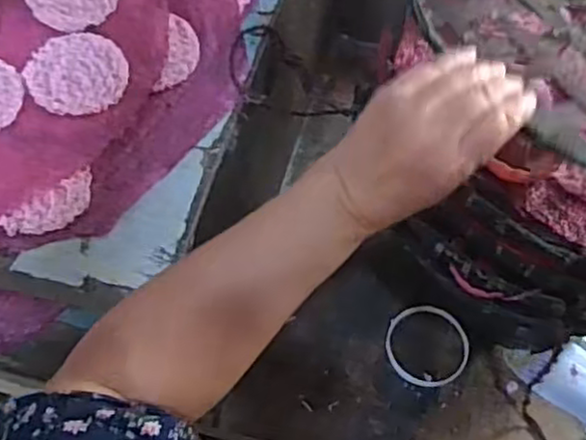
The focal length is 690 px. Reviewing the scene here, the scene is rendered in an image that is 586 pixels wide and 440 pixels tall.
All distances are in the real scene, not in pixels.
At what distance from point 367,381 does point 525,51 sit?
0.385 meters

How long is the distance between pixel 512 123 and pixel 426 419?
412 mm

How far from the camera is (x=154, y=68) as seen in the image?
0.603 metres

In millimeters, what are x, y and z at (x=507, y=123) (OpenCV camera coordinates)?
(113, -50, 363)

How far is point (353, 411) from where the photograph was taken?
2.274 feet

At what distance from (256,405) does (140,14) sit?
0.382m

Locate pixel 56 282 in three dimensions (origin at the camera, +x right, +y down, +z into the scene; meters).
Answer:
(-0.170, 0.047, 0.513)

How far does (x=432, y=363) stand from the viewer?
71.7 centimetres

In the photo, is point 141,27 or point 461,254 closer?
point 461,254

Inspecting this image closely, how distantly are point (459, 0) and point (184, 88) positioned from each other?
9.38 inches

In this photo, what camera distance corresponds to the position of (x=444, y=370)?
0.712 m

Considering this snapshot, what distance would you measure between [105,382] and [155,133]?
10.50 inches

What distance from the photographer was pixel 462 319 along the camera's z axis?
73.7 cm

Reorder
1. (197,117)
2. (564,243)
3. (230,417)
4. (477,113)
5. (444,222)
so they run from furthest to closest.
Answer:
(230,417) → (197,117) → (444,222) → (564,243) → (477,113)

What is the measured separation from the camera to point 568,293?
0.468m

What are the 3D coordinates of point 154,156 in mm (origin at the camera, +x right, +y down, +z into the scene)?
(-109, -48, 571)

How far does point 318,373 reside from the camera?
2.326ft

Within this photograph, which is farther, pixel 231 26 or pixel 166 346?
pixel 231 26

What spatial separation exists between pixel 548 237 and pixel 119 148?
1.104ft

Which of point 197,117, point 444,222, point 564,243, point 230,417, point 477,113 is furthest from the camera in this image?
point 230,417

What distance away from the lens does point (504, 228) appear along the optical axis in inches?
17.81

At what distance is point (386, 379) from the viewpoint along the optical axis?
70.7 cm

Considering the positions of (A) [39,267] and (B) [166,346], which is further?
(A) [39,267]
